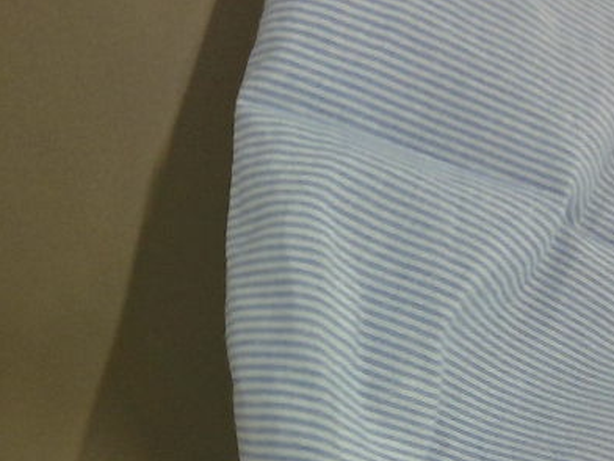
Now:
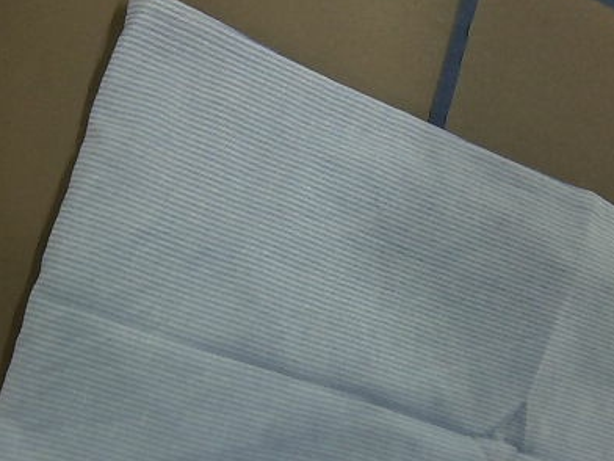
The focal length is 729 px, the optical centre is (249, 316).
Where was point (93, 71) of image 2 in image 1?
out of view
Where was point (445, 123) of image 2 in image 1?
out of view
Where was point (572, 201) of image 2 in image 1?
out of view
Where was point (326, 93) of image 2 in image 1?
out of view
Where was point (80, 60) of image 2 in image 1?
out of view
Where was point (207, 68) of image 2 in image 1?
out of view
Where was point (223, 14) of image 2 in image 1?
out of view
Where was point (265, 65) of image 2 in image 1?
out of view
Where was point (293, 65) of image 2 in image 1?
out of view
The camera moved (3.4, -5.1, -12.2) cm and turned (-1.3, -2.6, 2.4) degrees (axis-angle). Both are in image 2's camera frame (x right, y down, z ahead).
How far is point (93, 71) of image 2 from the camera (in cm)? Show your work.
In image 1: out of view, so can't triangulate
Estimated depth ~ 30.2 cm
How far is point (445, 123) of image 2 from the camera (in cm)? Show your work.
In image 1: out of view, so can't triangulate
Estimated depth ~ 34.6 cm
